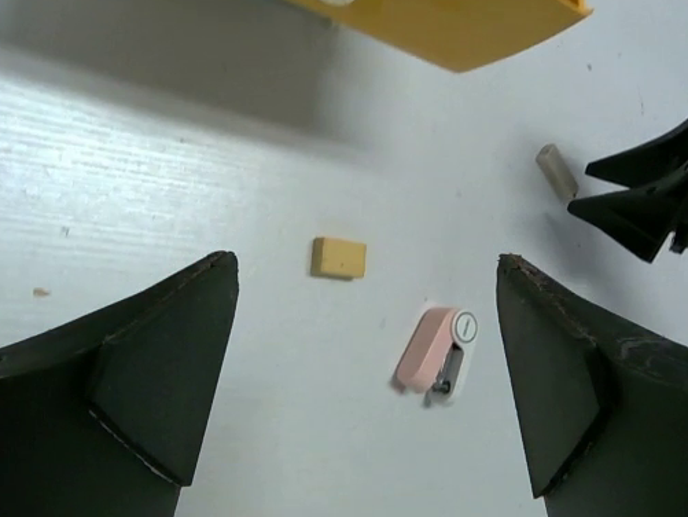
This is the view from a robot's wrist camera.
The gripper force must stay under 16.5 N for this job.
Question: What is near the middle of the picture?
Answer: a small tan block

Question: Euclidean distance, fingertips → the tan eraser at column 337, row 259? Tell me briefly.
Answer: approx 0.186 metres

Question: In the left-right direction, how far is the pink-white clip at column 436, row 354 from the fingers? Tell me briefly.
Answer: 0.040 metres right, approximately.

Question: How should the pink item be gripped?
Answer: gently, by its sides

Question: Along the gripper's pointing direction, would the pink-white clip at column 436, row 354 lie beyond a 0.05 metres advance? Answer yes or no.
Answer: yes

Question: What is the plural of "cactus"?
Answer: cacti or cactuses

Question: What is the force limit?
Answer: 16.5 N

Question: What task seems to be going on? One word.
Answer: picking

